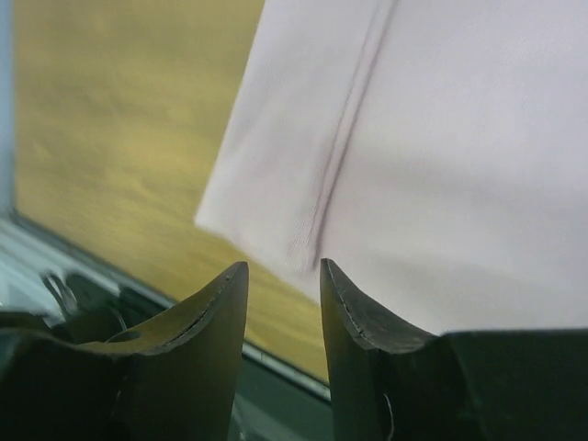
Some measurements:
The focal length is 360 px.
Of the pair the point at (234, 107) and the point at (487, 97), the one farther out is the point at (234, 107).
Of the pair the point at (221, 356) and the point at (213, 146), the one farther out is the point at (213, 146).
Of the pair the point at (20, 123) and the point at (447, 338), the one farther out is the point at (20, 123).
